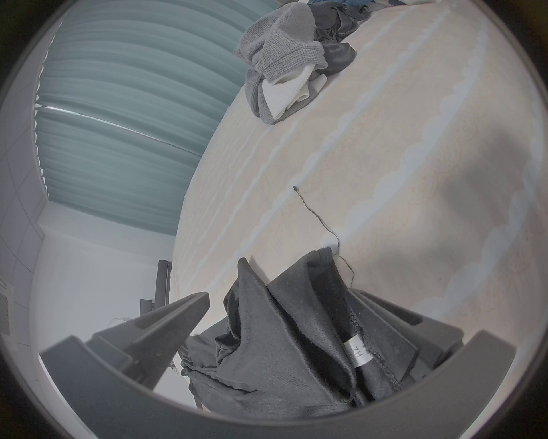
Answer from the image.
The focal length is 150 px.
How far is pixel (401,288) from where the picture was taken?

6.7 centimeters.

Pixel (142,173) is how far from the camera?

132.1 centimeters.

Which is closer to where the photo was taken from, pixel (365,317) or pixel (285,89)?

Pixel (365,317).

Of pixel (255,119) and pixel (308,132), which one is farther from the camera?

Pixel (255,119).

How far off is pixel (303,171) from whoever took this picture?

15.4 centimeters.

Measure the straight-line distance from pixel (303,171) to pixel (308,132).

5.4 centimeters.

